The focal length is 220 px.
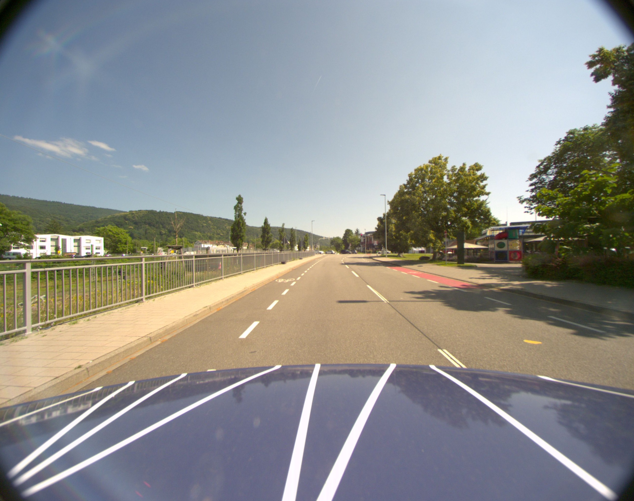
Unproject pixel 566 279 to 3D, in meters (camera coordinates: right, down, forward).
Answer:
(10.19, 1.07, 9.15)

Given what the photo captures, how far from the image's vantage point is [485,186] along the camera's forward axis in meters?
22.0

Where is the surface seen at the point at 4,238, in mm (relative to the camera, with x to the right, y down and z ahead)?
(-76961, -3578, 54530)

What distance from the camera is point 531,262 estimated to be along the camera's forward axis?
402 inches

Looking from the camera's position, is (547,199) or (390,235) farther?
(390,235)

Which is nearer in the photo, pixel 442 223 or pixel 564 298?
pixel 564 298

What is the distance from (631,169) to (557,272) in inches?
166

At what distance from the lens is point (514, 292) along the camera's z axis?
26.2ft

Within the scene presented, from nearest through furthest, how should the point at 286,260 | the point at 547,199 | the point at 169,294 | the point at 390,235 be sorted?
the point at 169,294 < the point at 547,199 < the point at 286,260 < the point at 390,235

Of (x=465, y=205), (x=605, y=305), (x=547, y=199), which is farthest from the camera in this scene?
(x=465, y=205)

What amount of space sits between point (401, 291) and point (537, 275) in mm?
6684

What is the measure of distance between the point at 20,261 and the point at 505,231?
332 ft

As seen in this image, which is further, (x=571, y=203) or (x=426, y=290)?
(x=571, y=203)

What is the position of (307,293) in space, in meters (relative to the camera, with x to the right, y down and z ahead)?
(-0.41, 1.57, 8.63)

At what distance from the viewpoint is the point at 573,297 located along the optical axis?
6690 mm

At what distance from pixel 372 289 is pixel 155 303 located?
7.56 meters

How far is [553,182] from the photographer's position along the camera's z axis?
14.9 meters

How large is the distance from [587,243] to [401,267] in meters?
10.7

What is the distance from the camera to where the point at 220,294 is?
322 inches

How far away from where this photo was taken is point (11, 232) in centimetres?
5692

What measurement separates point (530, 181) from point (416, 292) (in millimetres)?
16729

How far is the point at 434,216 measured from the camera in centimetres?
2107

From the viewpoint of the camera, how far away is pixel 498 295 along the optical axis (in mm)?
7957
